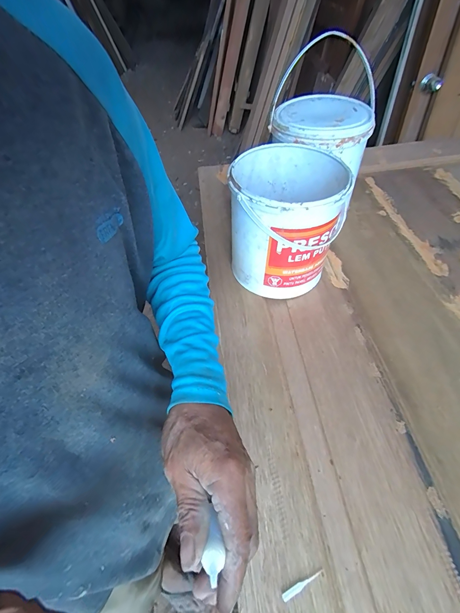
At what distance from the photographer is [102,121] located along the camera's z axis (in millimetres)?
211

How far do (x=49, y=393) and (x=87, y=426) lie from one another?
0.056 metres

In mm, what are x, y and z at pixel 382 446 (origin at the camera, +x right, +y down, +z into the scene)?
(196, 179, 379)

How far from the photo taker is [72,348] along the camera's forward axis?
7.80 inches

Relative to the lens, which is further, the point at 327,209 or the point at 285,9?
the point at 285,9

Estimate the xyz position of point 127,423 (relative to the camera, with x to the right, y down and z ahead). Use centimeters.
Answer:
(-9.9, 11.4, 28.8)

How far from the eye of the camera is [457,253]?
0.580 meters

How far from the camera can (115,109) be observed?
216mm

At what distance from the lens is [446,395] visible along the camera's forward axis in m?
0.414

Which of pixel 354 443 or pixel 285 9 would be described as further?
pixel 285 9

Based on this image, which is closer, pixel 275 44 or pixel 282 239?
pixel 282 239

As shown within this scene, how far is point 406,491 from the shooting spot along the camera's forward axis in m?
0.350

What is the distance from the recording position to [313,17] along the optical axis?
1700mm

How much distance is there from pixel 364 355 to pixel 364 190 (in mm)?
470

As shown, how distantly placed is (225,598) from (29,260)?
0.256 metres

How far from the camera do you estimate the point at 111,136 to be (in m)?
0.221

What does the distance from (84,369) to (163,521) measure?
0.376 m

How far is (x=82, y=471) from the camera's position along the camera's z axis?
249mm

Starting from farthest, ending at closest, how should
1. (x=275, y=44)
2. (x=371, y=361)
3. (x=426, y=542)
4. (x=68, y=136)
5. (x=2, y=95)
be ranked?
(x=275, y=44), (x=371, y=361), (x=426, y=542), (x=68, y=136), (x=2, y=95)

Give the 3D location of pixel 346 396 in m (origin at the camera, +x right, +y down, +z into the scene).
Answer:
(0.166, 0.128, 0.421)

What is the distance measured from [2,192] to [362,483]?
43.5 cm

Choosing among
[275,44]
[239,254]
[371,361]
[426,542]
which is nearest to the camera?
[426,542]

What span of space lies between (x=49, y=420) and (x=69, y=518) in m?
0.124
